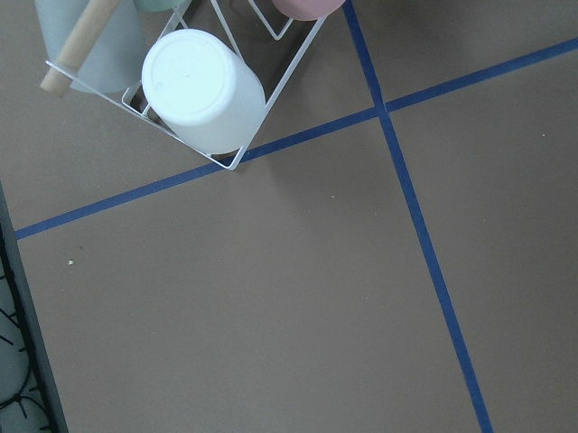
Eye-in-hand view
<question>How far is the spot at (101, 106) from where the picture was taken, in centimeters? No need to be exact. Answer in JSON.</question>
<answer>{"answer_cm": 43}</answer>
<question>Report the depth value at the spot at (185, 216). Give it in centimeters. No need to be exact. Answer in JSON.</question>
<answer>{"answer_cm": 42}</answer>
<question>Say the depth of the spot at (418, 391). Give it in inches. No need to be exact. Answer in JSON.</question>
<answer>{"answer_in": 15}</answer>
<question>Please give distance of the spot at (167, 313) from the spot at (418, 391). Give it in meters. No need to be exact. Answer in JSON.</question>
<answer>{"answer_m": 0.25}</answer>
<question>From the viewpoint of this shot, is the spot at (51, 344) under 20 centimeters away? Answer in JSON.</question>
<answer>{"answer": false}</answer>
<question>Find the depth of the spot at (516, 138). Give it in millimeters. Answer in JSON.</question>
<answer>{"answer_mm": 375}</answer>
